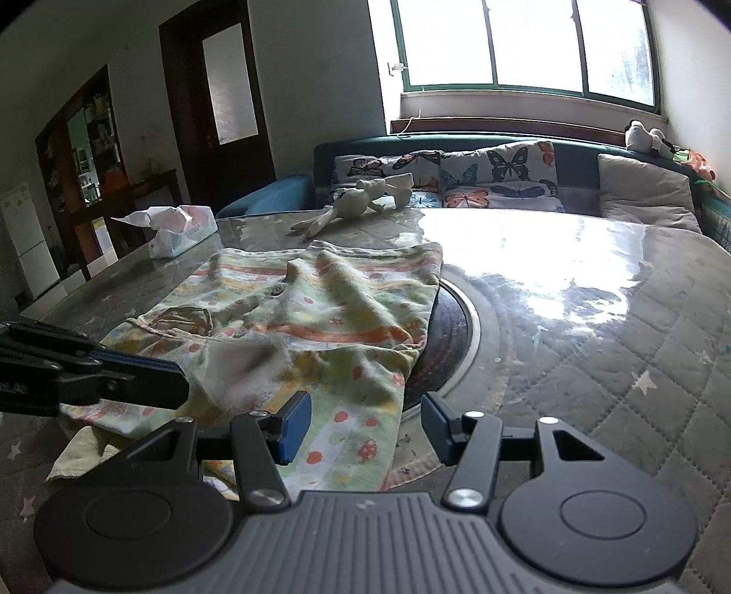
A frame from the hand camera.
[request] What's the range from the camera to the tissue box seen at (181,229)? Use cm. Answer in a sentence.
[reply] I'd estimate 53.3cm.
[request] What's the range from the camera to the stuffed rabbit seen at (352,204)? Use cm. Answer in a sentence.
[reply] I'd estimate 52.1cm.
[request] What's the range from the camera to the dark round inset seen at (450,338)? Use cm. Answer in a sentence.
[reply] I'd estimate 26.0cm.
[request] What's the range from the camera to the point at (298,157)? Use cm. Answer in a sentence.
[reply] I'd estimate 198.0cm.
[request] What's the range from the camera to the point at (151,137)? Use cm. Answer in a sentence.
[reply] I'd estimate 214.1cm.
